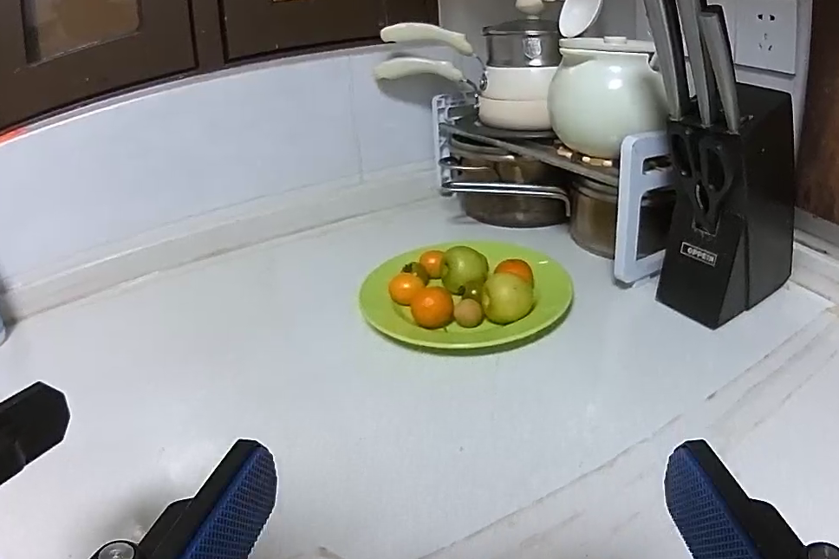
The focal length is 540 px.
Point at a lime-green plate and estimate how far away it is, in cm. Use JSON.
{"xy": [383, 315], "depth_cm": 52.4}
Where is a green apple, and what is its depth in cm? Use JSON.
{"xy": [465, 268], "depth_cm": 55.3}
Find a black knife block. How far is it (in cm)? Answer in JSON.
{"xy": [720, 271], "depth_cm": 47.6}
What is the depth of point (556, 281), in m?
0.57
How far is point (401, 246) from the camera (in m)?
0.70
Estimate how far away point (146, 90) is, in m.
0.61
